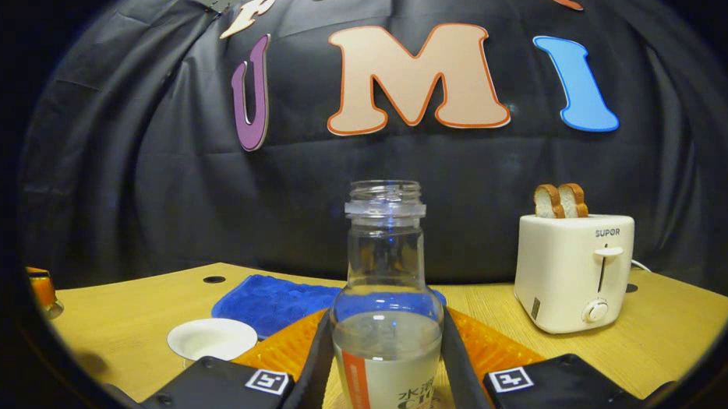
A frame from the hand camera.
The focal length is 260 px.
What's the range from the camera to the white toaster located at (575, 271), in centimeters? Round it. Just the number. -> 20
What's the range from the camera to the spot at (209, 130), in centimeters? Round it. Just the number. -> 62
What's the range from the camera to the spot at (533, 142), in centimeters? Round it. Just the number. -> 39
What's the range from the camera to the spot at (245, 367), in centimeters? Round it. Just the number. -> 7
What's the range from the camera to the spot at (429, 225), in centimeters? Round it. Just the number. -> 48
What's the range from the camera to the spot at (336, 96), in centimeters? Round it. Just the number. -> 51
